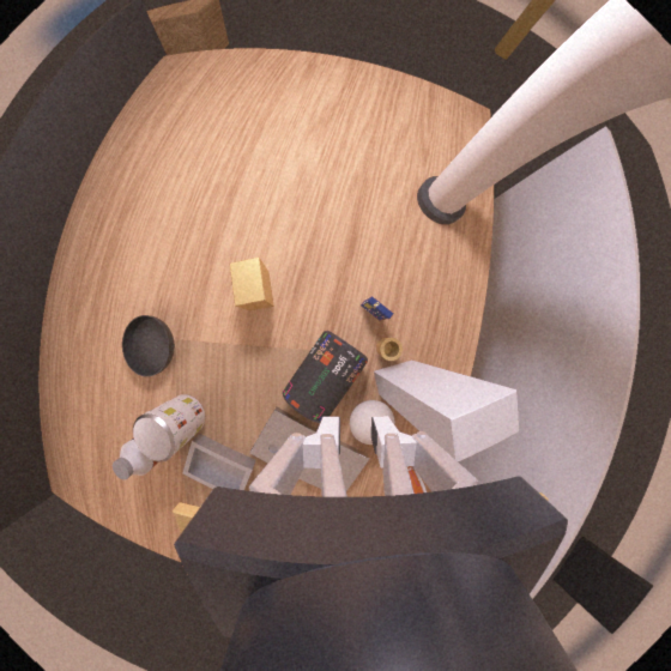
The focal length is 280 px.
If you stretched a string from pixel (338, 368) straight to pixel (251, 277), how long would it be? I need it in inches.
6 inches
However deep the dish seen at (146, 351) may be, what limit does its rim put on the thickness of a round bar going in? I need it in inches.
4 inches
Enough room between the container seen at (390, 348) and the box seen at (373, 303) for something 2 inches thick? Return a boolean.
false
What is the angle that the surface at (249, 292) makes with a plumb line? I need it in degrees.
90 degrees
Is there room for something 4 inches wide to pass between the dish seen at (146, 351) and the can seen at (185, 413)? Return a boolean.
false
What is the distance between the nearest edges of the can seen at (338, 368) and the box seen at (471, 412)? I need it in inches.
1 inch
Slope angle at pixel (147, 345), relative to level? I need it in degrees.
0 degrees
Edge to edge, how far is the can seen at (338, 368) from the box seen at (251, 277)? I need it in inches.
3 inches
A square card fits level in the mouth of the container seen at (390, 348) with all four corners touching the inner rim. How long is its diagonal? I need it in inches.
1 inch
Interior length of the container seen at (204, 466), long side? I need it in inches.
3 inches
